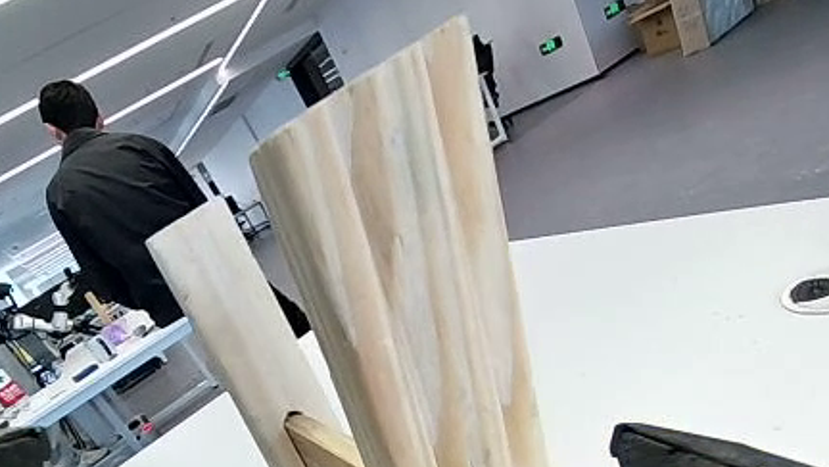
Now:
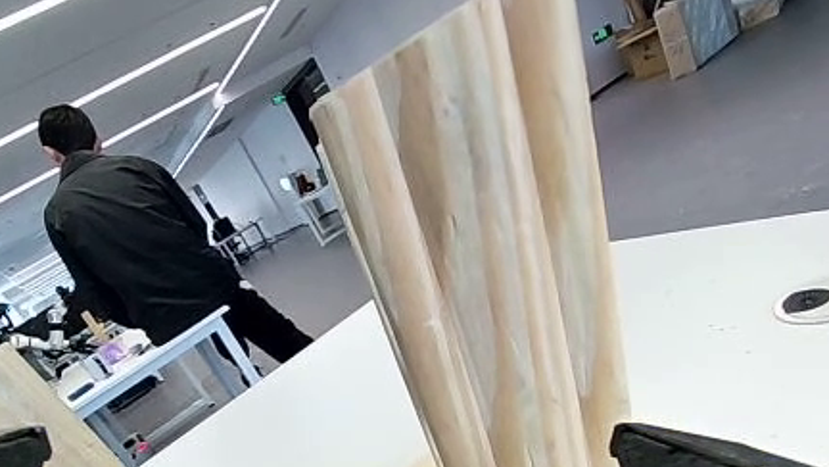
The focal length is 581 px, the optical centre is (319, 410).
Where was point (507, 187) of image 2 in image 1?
moved
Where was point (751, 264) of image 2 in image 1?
[759, 251]
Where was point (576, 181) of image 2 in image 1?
moved
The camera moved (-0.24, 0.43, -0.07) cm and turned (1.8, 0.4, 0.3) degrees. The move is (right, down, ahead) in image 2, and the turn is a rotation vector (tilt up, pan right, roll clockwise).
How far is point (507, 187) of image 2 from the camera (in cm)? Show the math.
Same point in image 1: it moved, so can't triangulate
Depth ≈ 10.6 cm
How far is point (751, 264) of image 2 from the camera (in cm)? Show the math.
Same point in image 1: (759, 251)
Lens distortion: small
Without the rotation = (759, 251) rotated by (-1.8, -0.4, -0.3) degrees = (748, 269)
Shift in y = 269 - 264 = 5 px, too small to triangulate
Depth ≈ 43.3 cm
